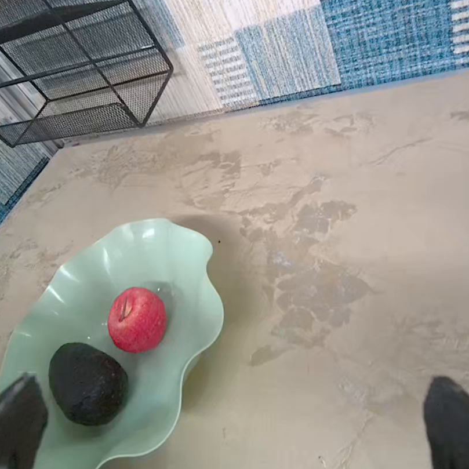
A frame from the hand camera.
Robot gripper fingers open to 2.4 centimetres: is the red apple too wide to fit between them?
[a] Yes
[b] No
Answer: [a] Yes
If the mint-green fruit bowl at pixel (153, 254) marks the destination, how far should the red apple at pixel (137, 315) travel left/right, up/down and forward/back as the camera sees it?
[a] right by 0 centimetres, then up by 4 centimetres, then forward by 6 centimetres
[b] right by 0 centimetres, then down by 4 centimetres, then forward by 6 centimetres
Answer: [a] right by 0 centimetres, then up by 4 centimetres, then forward by 6 centimetres
